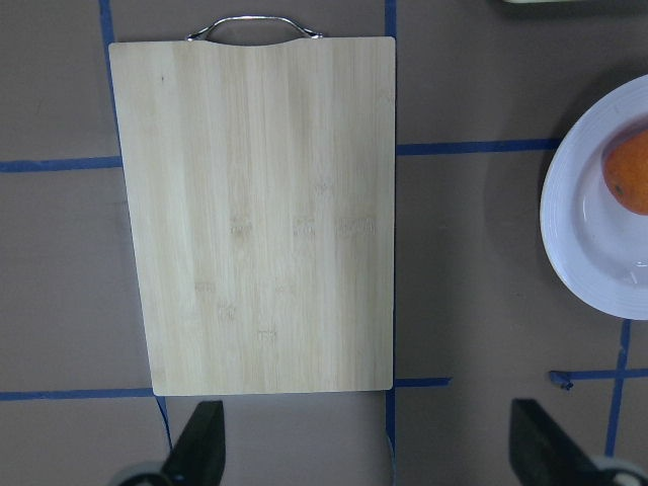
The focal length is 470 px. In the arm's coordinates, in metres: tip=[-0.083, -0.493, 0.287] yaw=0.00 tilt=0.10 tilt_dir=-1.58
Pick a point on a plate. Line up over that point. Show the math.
Plate: pixel (594, 240)
Spot straight below the gripper: (342, 242)
Error right in the picture ≈ 0.233 m
Error up in the picture ≈ -0.001 m
Picture right, in the arm's axes = (cos(yaw), sin(yaw)) = (cos(0.00), sin(0.00)) = (1.000, 0.000)
Picture up, in the arm's axes = (-sin(yaw), cos(yaw)) = (0.000, 1.000)
Move = error right × picture right + error up × picture up = 0.233 × (1.000, 0.000) + (-0.001) × (0.000, 1.000) = (0.233, -0.001) m
Target = tip + move = (-0.083, -0.493) + (0.233, -0.001) = (0.150, -0.494) m
Length of the move = √(0.233² + (-0.001)²) = 0.233 m
Lined up before moving (within 0.02 m)? 0.233 ≥ 0.02, so no
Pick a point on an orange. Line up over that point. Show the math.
Orange: pixel (626, 164)
Spot straight below the gripper: (342, 242)
Error right in the picture ≈ 0.237 m
Error up in the picture ≈ 0.069 m
Picture right, in the arm's axes = (cos(yaw), sin(yaw)) = (cos(0.00), sin(0.00)) = (1.000, 0.000)
Picture up, in the arm's axes = (-sin(yaw), cos(yaw)) = (0.000, 1.000)
Move = error right × picture right + error up × picture up = 0.237 × (1.000, 0.000) + 0.069 × (0.000, 1.000) = (0.237, 0.069) m
Target = tip + move = (-0.083, -0.493) + (0.237, 0.069) = (0.154, -0.424) m
Length of the move = √(0.237² + 0.069²) = 0.247 m
Lined up before moving (within 0.02 m)? 0.247 ≥ 0.02, so no
